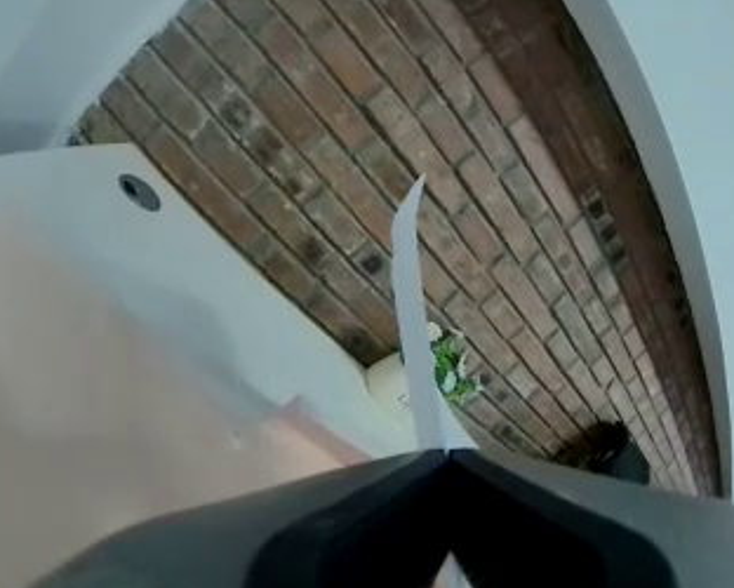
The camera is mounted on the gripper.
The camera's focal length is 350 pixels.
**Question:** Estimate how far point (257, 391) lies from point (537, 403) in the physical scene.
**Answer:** 678 millimetres

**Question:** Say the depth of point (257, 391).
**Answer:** 391 millimetres

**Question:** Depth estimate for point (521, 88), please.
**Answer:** 498 millimetres

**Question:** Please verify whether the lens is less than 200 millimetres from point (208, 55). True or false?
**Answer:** false

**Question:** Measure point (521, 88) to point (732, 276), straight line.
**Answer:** 620 millimetres

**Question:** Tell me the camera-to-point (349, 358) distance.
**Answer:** 652 millimetres

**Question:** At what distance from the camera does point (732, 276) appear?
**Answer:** 519 millimetres

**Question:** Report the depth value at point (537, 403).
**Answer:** 784 millimetres

